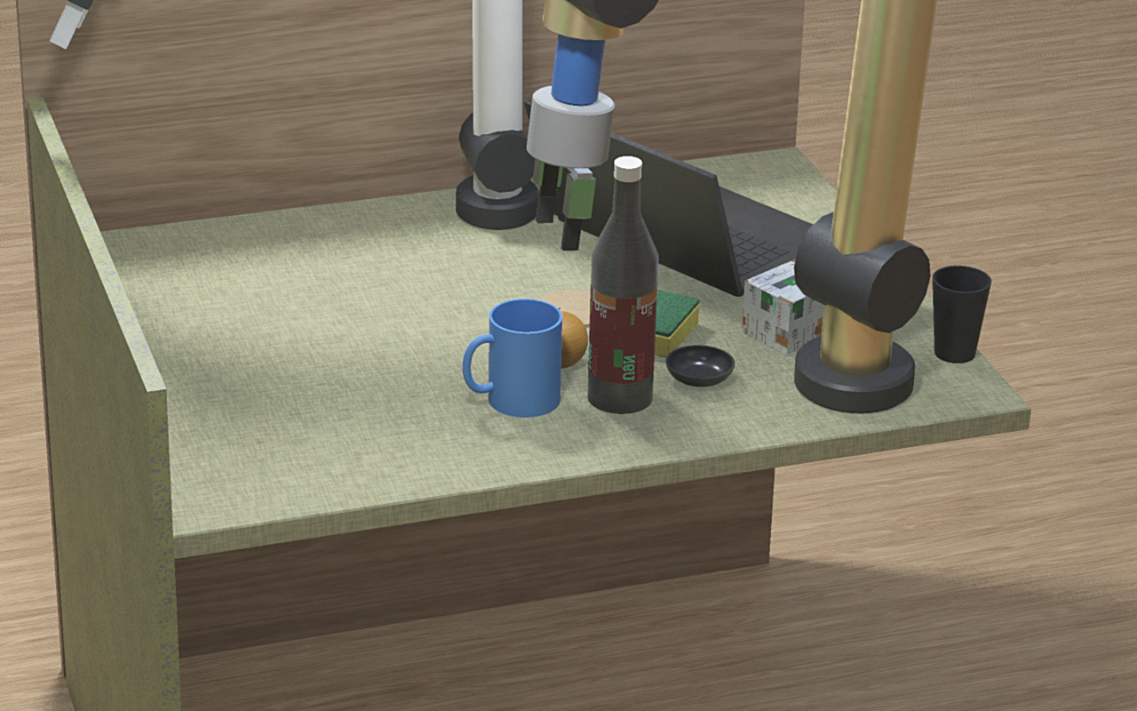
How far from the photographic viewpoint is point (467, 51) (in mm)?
4039

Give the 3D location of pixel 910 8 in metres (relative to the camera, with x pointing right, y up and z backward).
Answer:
(0.373, 0.378, -3.406)

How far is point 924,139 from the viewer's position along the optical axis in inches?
231.68

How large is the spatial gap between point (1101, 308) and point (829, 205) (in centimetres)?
136.7

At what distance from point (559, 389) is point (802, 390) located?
0.28 meters

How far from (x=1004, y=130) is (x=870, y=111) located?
2521 millimetres

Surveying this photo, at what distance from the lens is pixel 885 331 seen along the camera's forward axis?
3561 mm

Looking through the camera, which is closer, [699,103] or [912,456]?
[699,103]

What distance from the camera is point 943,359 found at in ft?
12.18

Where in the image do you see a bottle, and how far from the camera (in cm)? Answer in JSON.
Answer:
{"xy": [623, 302], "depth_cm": 351.8}

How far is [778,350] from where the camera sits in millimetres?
3726

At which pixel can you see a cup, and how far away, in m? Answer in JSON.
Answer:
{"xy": [958, 311], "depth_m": 3.667}

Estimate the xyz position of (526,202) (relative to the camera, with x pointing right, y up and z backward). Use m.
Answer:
(-0.054, 0.195, -3.986)

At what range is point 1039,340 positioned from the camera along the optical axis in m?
5.21

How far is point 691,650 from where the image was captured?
14.411 feet

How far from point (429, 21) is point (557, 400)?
2.133 ft

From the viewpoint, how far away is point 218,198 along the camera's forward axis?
4.03m

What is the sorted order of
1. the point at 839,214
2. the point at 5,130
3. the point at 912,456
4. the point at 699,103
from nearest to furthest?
1. the point at 839,214
2. the point at 699,103
3. the point at 912,456
4. the point at 5,130
